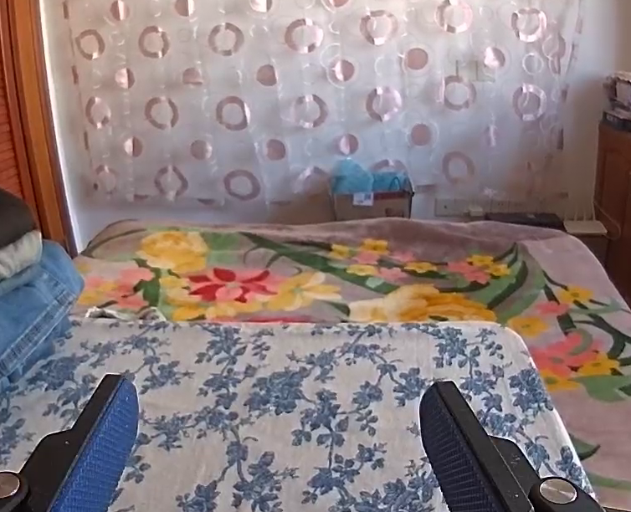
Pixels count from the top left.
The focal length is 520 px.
Please report the distance between the lens and point (241, 426). Round it.
Answer: 0.4 metres
Next, the distance between the sheet @ (294, 416) and point (469, 306). Round it.
Answer: 0.8 metres
Figure out whether point (578, 149) or the sheet @ (294, 416) is nearer the camera.
Answer: the sheet @ (294, 416)
Which has the lower depth value, point (290, 28) or point (586, 396)?
Answer: point (586, 396)
Give me the direct distance from point (241, 426) to point (290, 28). Round it.
Answer: 1.9 metres
Could you estimate how far point (629, 75) is from the camera? Round it.
Answer: 1.7 metres
